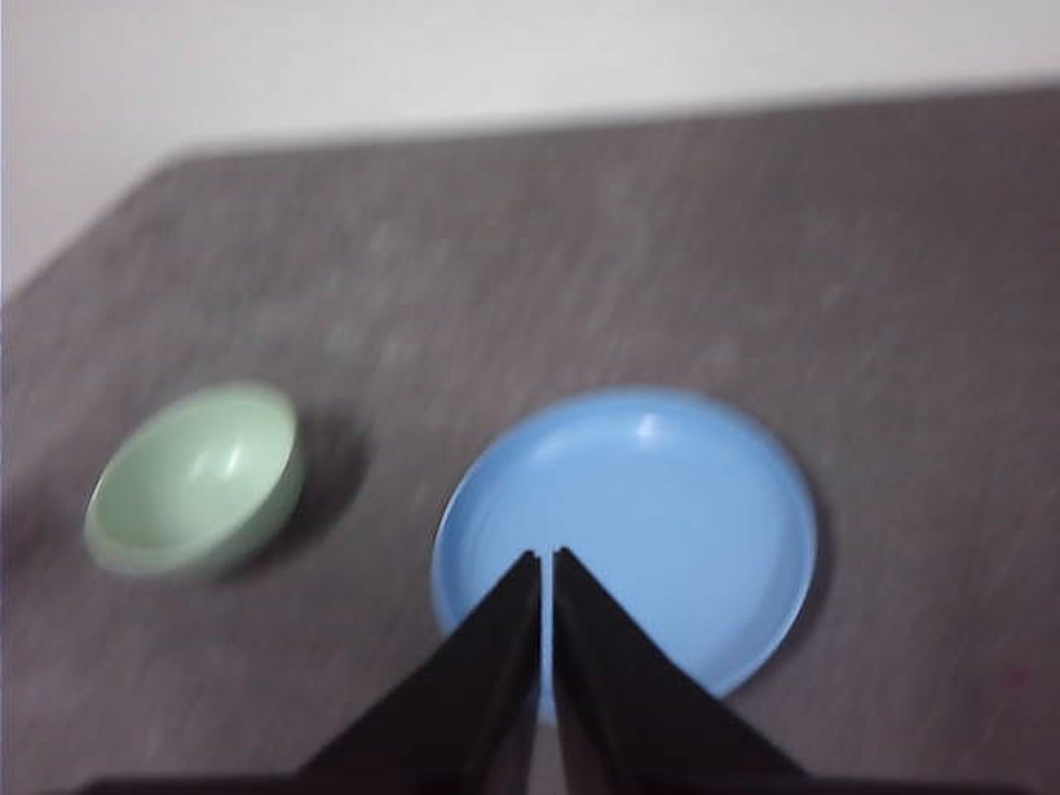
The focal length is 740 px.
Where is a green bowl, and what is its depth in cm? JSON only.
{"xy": [196, 481], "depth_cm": 51.2}
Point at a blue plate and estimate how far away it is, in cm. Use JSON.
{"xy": [630, 537], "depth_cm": 41.6}
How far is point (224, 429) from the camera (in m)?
0.52
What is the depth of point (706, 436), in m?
0.44
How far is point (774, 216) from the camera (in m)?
0.58
